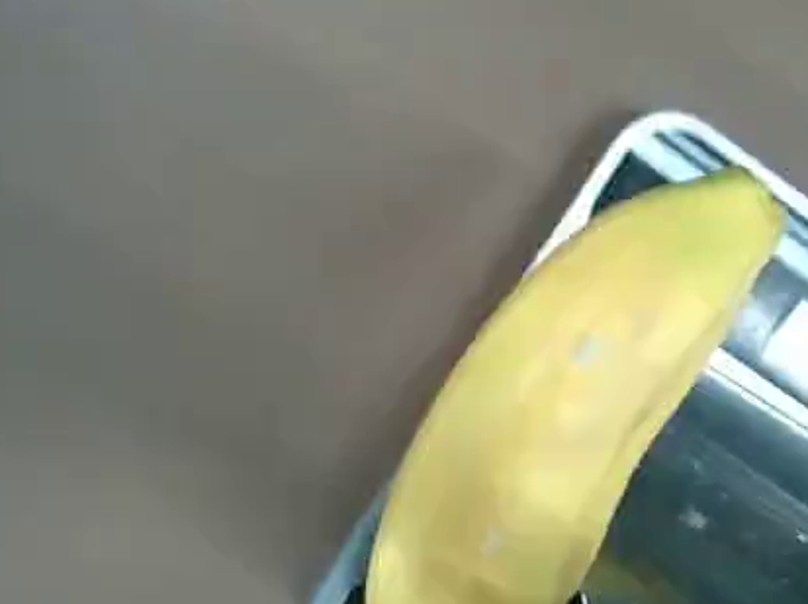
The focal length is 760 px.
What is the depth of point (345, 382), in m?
0.25
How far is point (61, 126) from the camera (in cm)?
22.6
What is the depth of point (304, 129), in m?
0.23
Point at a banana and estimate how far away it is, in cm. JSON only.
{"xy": [535, 434], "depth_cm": 12.3}
